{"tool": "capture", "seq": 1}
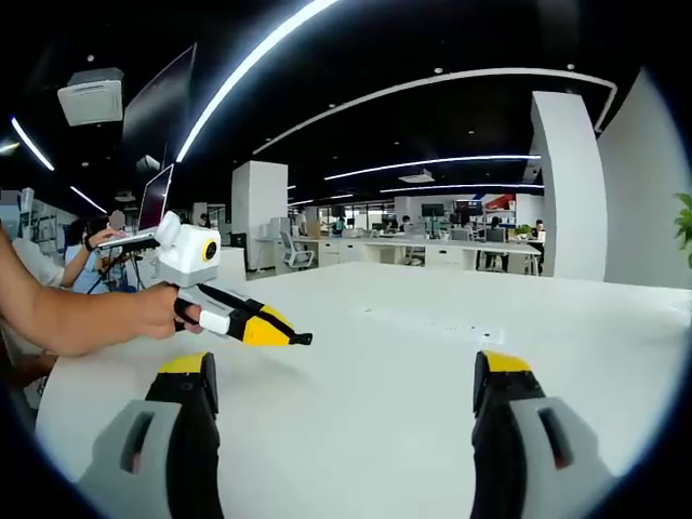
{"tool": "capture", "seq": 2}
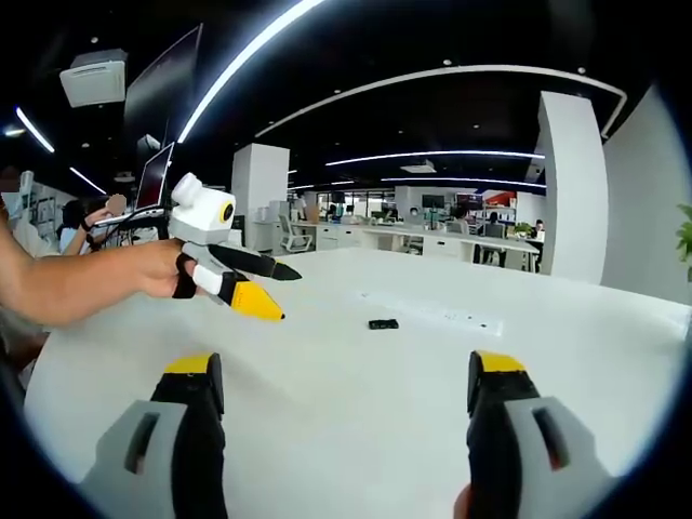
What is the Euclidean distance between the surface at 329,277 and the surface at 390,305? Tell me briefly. Straight-line distance, the surface at 329,277 to the surface at 390,305: 21.1cm.
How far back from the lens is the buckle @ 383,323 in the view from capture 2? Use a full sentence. The z-distance from the camera to the buckle @ 383,323 in the view from capture 2 is 31.3cm.
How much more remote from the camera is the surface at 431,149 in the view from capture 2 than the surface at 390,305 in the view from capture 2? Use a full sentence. The additional distance from the camera to the surface at 431,149 in the view from capture 2, beyond the surface at 390,305 in the view from capture 2, is 373.3cm.
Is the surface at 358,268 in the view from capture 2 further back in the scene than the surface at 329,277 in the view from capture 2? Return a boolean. true
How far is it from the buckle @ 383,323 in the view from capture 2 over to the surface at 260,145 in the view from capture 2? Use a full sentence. The actual distance between the buckle @ 383,323 in the view from capture 2 and the surface at 260,145 in the view from capture 2 is close to 511.3cm.
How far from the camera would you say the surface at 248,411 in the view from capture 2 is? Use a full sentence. Measured from the camera, the surface at 248,411 in the view from capture 2 is 14.5cm away.
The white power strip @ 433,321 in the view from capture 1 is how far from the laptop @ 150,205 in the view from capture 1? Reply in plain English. Straight-line distance, the laptop @ 150,205 in the view from capture 1 to the white power strip @ 433,321 in the view from capture 1: 100.2cm.
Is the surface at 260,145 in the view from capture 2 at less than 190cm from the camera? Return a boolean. false
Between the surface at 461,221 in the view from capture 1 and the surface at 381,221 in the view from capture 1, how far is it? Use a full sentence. The Euclidean distance from the surface at 381,221 in the view from capture 1 to the surface at 461,221 in the view from capture 1 measures 166.6cm.
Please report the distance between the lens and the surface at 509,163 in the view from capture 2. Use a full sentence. The camera is separated from the surface at 509,163 in the view from capture 2 by 394.9cm.
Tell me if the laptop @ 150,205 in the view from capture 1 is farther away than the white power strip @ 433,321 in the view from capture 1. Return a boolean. true
